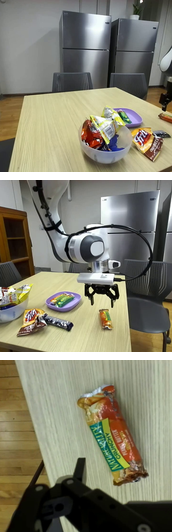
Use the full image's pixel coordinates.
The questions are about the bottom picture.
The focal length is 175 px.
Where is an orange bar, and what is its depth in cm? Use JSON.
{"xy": [114, 441], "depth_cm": 20.6}
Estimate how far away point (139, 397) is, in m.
0.21
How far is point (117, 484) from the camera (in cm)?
22.9
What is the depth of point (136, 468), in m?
0.22
